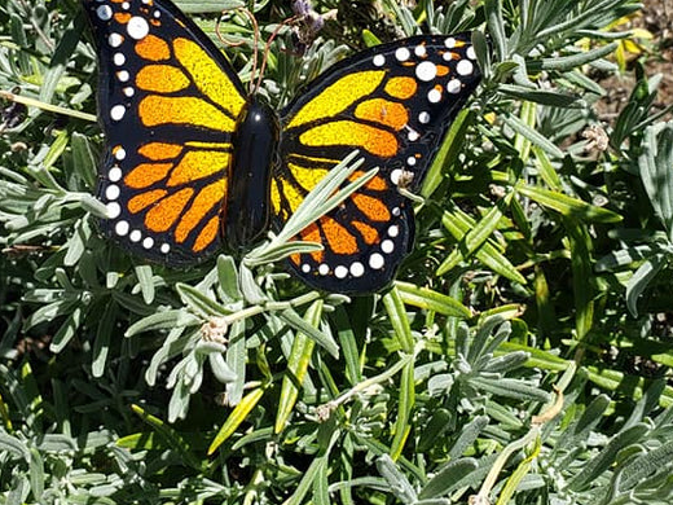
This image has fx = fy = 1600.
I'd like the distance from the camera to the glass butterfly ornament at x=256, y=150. The depth at the glass butterfly ornament at x=256, y=150 is 41.5 centimetres.
